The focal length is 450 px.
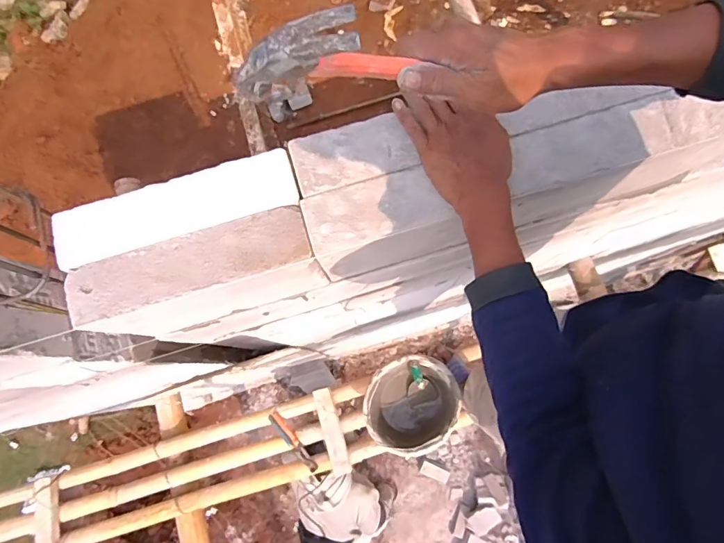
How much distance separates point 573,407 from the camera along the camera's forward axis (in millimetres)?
358

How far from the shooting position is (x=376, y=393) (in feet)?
4.31

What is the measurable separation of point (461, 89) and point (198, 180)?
13.10 inches

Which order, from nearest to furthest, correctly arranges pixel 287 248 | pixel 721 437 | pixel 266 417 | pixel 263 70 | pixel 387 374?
pixel 721 437
pixel 263 70
pixel 287 248
pixel 387 374
pixel 266 417

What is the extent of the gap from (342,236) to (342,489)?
1544 millimetres

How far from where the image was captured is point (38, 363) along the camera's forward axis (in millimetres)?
669

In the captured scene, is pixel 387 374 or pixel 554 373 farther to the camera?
pixel 387 374

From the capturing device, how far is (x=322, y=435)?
1.43 meters

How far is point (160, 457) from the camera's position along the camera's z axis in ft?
4.80

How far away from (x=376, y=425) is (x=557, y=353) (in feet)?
3.17

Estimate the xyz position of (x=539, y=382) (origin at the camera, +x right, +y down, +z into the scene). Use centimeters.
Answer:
(15.3, 9.6, 38.7)

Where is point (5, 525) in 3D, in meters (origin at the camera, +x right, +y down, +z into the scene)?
(-1.132, 0.809, 1.423)

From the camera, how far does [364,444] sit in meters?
1.45

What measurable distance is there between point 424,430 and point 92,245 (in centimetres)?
114.4

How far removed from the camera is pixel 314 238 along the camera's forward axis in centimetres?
53.1

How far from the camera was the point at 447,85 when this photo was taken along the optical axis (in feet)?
1.24

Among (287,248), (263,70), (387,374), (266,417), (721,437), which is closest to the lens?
(721,437)

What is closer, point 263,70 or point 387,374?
point 263,70

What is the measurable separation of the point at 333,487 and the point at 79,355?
1.32m

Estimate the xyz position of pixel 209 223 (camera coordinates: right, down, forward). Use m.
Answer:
(-0.184, -0.058, 0.541)

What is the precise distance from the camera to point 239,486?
1407 millimetres

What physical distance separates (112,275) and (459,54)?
1.482 ft
